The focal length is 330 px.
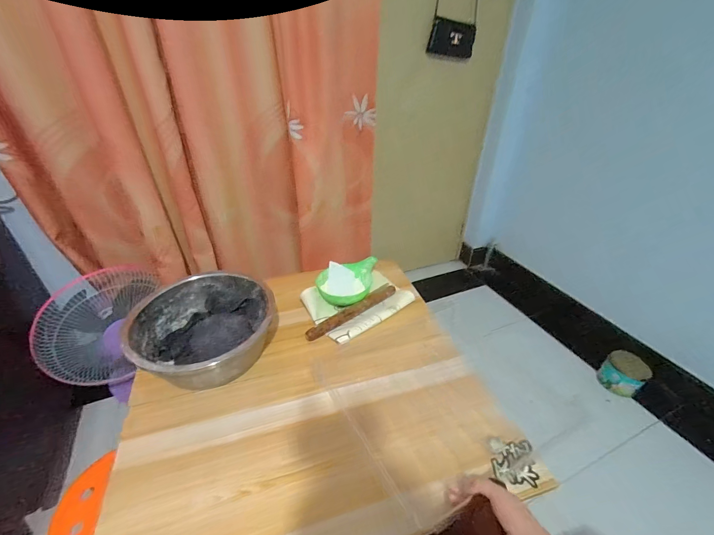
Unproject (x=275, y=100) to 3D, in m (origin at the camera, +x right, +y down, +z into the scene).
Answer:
(-0.252, -0.513, 1.026)

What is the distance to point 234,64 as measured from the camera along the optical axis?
3.071 feet

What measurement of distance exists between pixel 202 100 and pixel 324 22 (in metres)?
0.398

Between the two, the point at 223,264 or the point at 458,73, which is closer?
the point at 223,264

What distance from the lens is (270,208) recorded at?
115.7 cm

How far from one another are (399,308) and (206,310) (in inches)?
19.08

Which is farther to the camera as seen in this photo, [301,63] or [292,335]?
[301,63]

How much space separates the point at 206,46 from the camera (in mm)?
880

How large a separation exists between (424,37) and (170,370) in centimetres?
148.9

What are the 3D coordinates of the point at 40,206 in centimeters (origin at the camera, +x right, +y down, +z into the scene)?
(-86.5, -16.7, 89.2)

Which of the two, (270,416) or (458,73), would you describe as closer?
(270,416)

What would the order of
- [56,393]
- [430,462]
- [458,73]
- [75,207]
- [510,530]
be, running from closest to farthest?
[510,530] → [430,462] → [75,207] → [56,393] → [458,73]

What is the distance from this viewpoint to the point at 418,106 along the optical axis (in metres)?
1.571

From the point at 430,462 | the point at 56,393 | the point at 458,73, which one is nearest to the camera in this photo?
the point at 430,462

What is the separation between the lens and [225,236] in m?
1.130

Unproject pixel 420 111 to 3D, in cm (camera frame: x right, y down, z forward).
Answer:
(29.5, -73.7, 158.4)

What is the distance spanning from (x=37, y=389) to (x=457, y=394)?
1.316 metres

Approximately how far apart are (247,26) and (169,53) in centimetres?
21.7

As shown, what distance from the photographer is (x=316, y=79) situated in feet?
3.156

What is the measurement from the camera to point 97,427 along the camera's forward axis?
1177mm

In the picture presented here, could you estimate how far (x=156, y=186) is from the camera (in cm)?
97.0

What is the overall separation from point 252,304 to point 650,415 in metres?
1.461

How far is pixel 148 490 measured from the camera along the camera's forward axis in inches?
19.10
